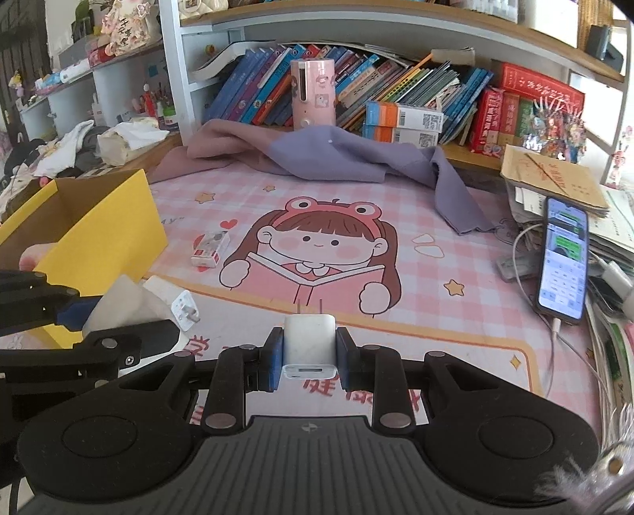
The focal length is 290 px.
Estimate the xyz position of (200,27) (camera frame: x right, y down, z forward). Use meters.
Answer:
(-0.266, -0.544, 0.502)

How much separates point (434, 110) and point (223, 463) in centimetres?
60.0

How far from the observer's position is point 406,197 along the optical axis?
0.463 meters

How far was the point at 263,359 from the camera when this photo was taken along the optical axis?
98 millimetres

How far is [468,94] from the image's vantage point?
477 mm

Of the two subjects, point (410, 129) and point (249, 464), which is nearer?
point (249, 464)

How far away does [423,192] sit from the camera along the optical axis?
47.5 centimetres

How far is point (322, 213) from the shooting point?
1.410 ft

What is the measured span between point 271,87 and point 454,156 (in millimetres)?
415

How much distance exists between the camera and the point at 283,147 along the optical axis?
472 mm

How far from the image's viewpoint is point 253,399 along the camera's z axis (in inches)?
8.88

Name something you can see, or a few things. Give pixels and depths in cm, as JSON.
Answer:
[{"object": "white cube-shaped plug charger", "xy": [310, 343], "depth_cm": 12.9}, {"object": "yellow cardboard box", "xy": [102, 234], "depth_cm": 25.8}, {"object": "pink checked cartoon-printed mat", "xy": [437, 277], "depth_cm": 32.9}]

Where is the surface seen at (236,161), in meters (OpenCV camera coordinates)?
(-0.166, -0.200, 0.581)

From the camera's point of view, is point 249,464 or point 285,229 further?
point 285,229

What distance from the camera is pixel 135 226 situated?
309 millimetres

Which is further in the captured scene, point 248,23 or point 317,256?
point 248,23

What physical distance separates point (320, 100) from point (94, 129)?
67.6 cm

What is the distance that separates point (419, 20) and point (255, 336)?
62.8cm
